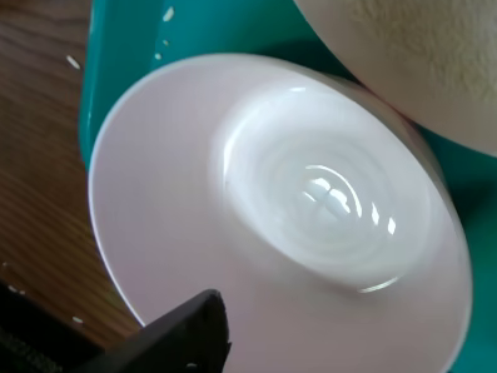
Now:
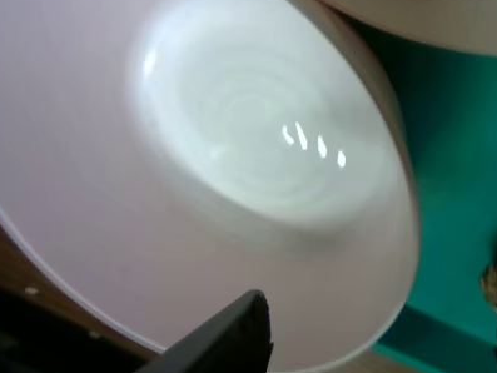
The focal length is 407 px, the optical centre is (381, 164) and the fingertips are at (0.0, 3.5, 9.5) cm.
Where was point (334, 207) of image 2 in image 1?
[381, 269]
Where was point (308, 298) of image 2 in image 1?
[354, 351]
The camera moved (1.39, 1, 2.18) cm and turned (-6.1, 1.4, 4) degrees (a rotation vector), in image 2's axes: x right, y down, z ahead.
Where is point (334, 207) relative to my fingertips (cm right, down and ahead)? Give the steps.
In image 1: (381, 269)
Lens distortion: small
Without the rotation = (381, 269) rotated by (6.1, -1.4, -4) degrees = (377, 224)
Parallax in x = 377 - 334 = 43 px
Pixels from centre = 377 - 381 = -4 px
Depth = (focal length * move right - pixels from centre * move ahead) / parallax = (407 * 1.39 - (-4) * 2.18) / 43 = (565.73 - (-8.72)) / 43 = 574.45 / 43 = 13.4 cm
Right of the camera = (x - centre x) * depth / focal length = (334 - 381) * 13.4 / 407 = -1.5 cm
Down from the camera = (y - centre y) * depth / focal length = (207 - 164) * 13.4 / 407 = 1.4 cm
Offset = (right, down, depth) - fingertips = (-1.5, 1.4, 13.4) - (0.0, 3.5, 9.5) = (-1.5, -2.1, 3.9) cm
If I closed now, would that point be between the fingertips? no
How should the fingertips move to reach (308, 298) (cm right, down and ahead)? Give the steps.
In image 1: (354, 351)
Lens distortion: small
Without the rotation = (354, 351) rotated by (6.1, -1.4, -4) degrees = (356, 303)
Parallax in x = 356 - 308 = 48 px
Pixels from centre = 356 - 381 = -25 px
Depth = (focal length * move right - pixels from centre * move ahead) / parallax = (407 * 1.39 - (-25) * 2.18) / 48 = (565.73 - (-54.5)) / 48 = 620.23 / 48 = 12.9 cm
Right of the camera = (x - centre x) * depth / focal length = (308 - 381) * 12.9 / 407 = -2.3 cm
Down from the camera = (y - centre y) * depth / focal length = (298 - 164) * 12.9 / 407 = 4.2 cm
Offset = (right, down, depth) - fingertips = (-2.3, 4.2, 12.9) - (0.0, 3.5, 9.5) = (-2.3, 0.7, 3.4) cm
If I closed now, would that point be between the fingertips? no
